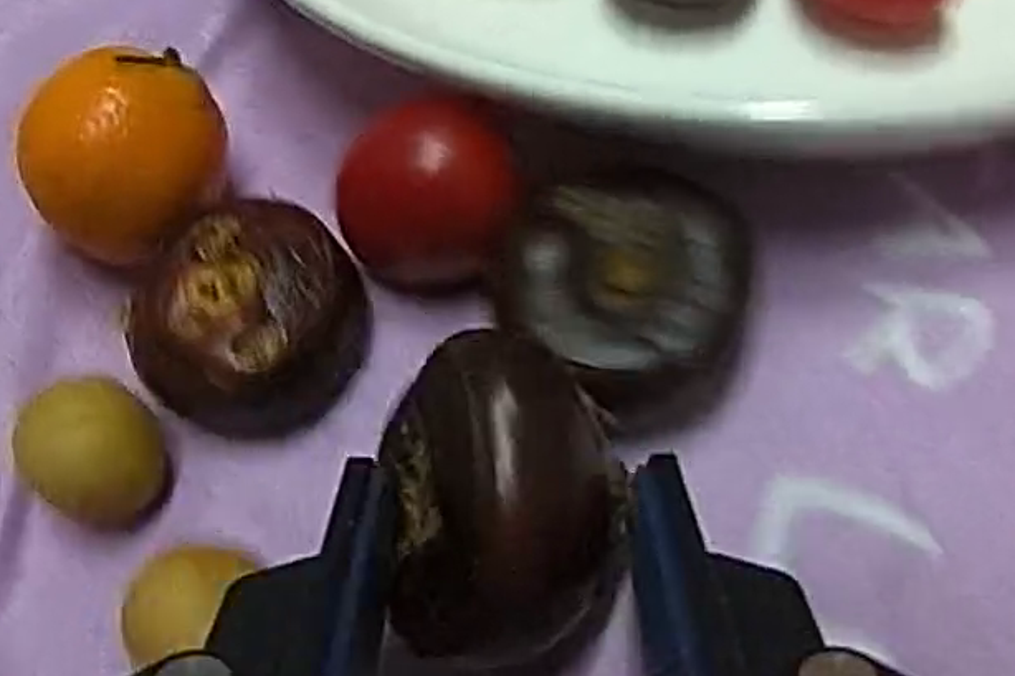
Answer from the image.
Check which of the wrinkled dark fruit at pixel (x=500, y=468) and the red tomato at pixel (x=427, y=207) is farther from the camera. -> The red tomato.
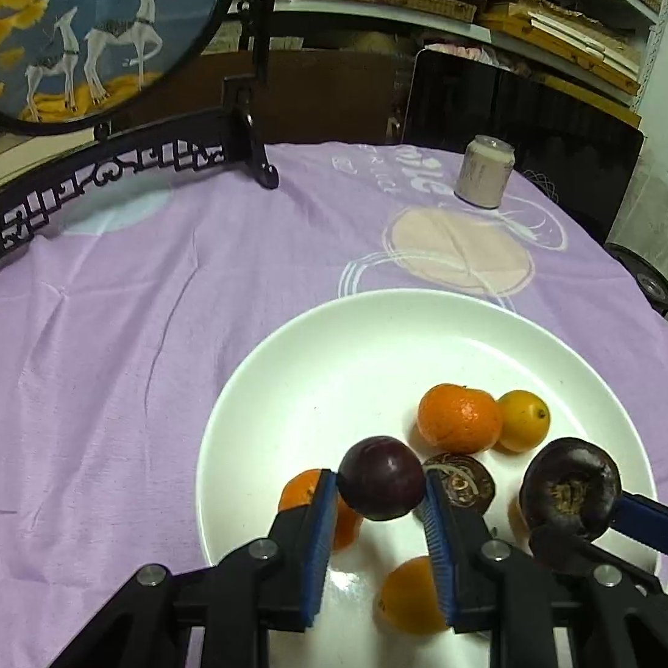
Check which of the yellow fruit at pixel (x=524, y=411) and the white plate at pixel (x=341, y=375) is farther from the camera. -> The white plate.
